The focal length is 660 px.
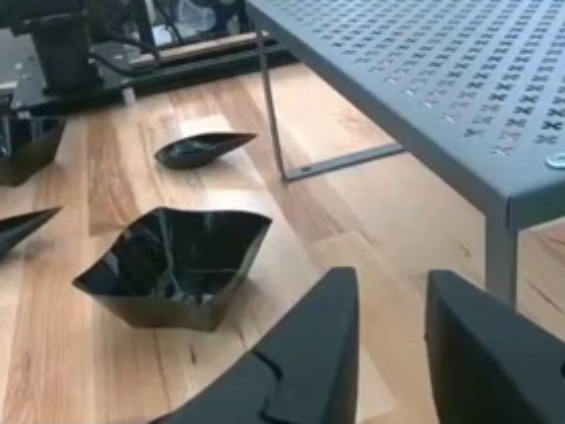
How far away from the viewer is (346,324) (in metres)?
0.084

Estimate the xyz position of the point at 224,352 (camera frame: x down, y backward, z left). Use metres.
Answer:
(0.072, -0.349, 0.029)

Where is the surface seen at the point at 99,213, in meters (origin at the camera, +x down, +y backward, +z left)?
(0.000, -0.521, 0.140)

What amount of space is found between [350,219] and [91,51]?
443mm

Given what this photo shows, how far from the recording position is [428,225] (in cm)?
41.2

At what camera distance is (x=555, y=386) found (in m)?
0.066

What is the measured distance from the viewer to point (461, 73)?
27.7cm

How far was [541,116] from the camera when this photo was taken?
22.7 cm

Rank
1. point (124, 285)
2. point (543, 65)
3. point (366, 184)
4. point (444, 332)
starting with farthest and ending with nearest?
point (366, 184) > point (124, 285) > point (543, 65) > point (444, 332)

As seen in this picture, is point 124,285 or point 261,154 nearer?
point 124,285

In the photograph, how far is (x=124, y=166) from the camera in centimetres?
59.6

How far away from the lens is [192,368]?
336 millimetres

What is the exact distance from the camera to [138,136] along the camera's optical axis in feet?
2.157

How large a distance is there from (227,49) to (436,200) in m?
0.463

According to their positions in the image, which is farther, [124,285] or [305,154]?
[305,154]

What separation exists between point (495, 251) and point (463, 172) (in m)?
0.027

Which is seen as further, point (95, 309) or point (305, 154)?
point (305, 154)

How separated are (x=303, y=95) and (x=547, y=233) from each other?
346 mm

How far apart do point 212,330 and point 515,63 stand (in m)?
0.208

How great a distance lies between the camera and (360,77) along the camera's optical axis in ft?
0.949

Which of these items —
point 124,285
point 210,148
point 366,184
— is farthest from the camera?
point 210,148

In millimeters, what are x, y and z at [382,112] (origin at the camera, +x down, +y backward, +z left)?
(-40, -264, -41)

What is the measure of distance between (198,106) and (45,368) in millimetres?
409
